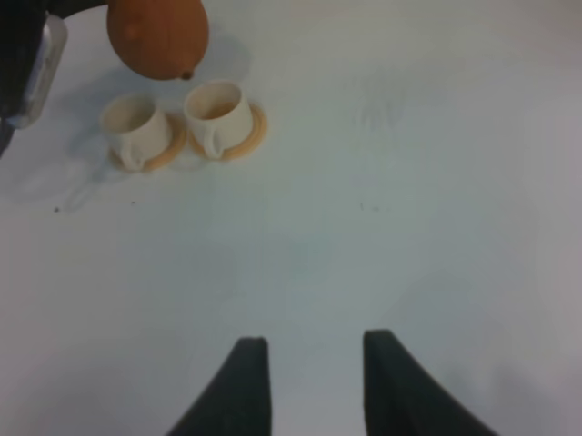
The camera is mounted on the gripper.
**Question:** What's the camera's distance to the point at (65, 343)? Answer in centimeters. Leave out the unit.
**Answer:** 40.3

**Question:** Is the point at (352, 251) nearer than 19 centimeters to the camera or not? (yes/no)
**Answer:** No

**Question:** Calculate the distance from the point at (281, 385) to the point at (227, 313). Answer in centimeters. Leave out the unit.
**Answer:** 6.9

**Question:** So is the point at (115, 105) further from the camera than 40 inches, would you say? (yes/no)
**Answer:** No

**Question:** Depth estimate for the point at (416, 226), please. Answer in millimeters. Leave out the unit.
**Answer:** 423

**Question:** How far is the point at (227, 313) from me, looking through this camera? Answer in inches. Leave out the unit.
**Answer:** 15.7

